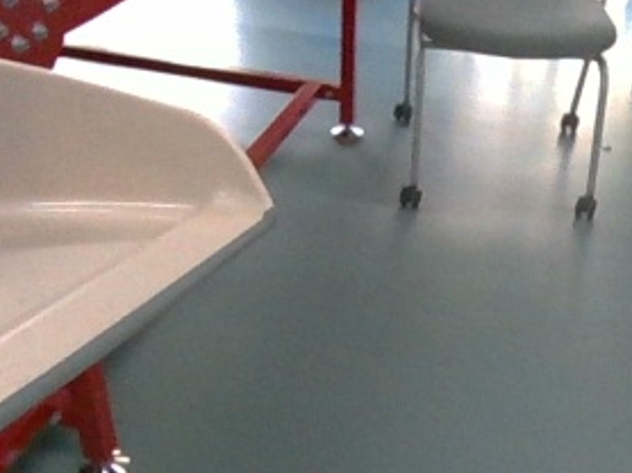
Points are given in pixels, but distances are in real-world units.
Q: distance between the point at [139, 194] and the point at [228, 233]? 4.3 centimeters
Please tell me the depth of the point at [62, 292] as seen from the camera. 27.9 centimeters
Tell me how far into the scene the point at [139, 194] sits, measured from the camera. 32.0 centimeters
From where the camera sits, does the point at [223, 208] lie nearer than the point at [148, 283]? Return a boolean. false
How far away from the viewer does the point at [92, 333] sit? 24.8 centimeters
